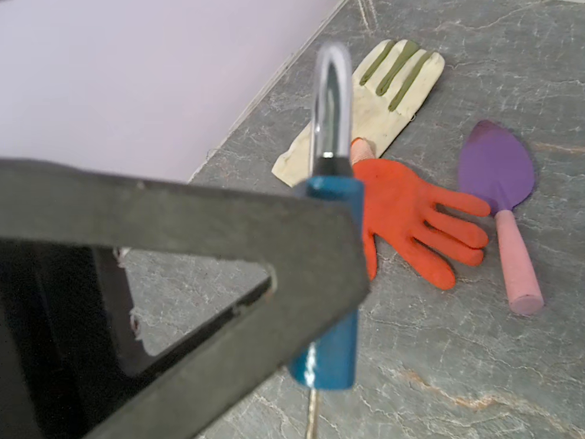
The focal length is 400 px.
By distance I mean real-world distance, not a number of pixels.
> Distance from the point at [345, 100] to the point at [329, 97]? Tell me briefly.
That's roughly 0.3 cm.
> Any idea how far the point at [272, 86] is from the point at [415, 305]? Tell me briefly.
About 43.7 cm apart.
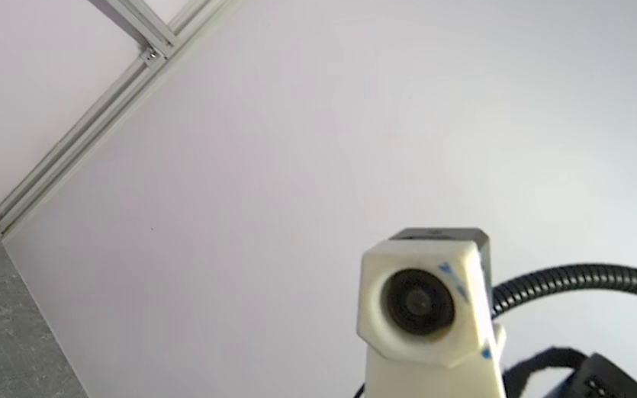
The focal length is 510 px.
> Distance from the point at [544, 166] to the point at [339, 288]? Tell me briefly.
That's roughly 28.7 cm.
> Any idea how far the point at [99, 269] is from the point at [390, 308]? Tell me briefly.
About 67.9 cm apart.
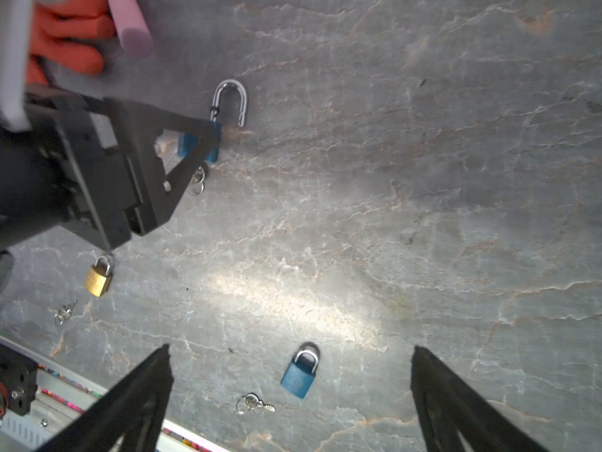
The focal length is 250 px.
> Distance from the point at [3, 371] to the point at [319, 276]? Tell me briefly.
That's roughly 44.0 cm.
> Any idea how far the point at [264, 100] is from the point at [114, 388]? Tell me briefly.
About 21.1 cm apart.
